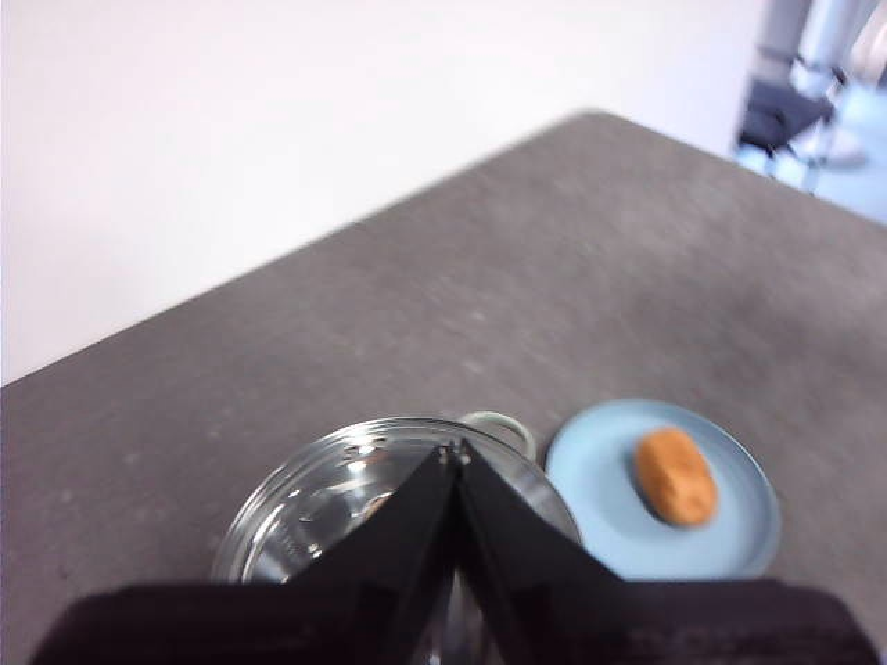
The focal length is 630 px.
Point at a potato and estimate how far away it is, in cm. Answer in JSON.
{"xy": [672, 471], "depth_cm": 54.3}
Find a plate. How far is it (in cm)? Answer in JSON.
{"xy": [589, 464], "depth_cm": 61.2}
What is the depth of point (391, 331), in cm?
76.4
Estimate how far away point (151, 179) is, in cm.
70.3
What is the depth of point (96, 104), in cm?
62.8
